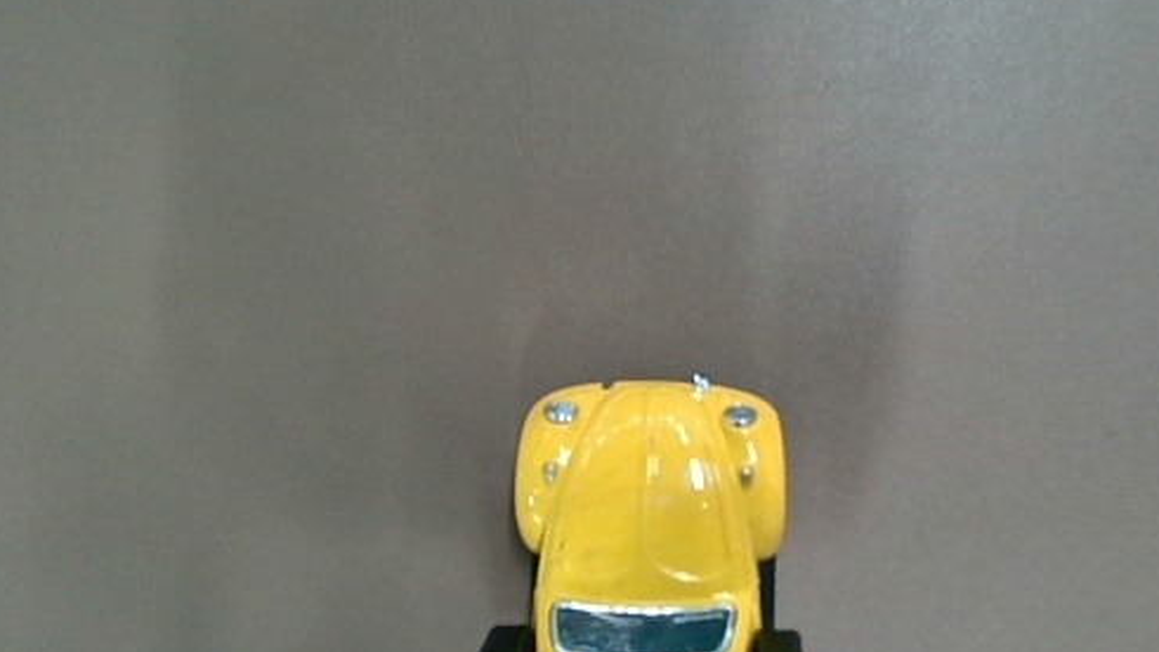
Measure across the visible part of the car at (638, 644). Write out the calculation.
Real size ≈ 3.6 cm
Endpoints: (534, 644), (761, 644)
Size in the image = 761 − 534 = 227 px
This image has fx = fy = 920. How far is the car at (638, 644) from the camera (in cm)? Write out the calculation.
Distance from the camera = focal length × real size / size in the image = 920 × 3.6 / 227 = 14.6 cm
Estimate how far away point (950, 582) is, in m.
0.18
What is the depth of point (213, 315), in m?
0.17
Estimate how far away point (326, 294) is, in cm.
17.3
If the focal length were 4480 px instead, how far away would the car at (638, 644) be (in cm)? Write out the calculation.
Distance from the camera = focal length × real size / size in the image = 4480 × 3.6 / 227 = 71.0 cm
